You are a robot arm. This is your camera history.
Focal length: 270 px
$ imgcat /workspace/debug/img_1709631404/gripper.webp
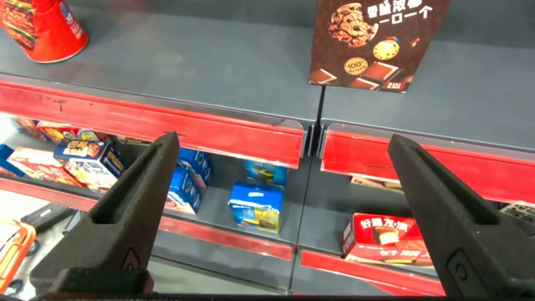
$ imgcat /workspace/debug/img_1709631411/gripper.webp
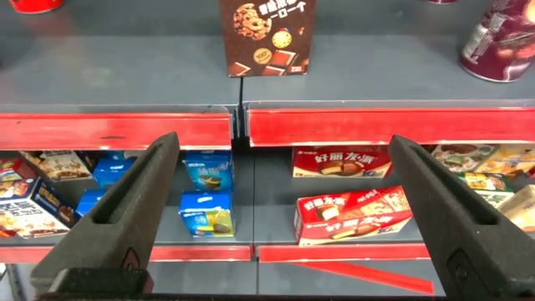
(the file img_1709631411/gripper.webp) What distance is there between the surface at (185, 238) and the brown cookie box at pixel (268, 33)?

50.6 cm

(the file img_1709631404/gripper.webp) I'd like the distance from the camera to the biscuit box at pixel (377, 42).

21.8 cm

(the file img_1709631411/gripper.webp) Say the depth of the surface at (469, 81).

31.3 cm

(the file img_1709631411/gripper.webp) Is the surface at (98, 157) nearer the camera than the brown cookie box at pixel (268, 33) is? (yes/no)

No

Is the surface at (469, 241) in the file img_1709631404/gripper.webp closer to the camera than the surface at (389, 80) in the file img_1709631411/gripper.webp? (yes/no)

Yes

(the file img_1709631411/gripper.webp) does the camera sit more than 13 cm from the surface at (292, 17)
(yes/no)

Yes

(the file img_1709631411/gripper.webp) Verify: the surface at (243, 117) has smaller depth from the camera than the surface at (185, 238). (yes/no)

Yes

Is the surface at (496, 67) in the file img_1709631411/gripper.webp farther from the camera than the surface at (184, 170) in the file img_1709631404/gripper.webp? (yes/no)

No

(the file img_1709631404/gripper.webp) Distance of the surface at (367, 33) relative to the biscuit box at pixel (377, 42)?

1.1 cm

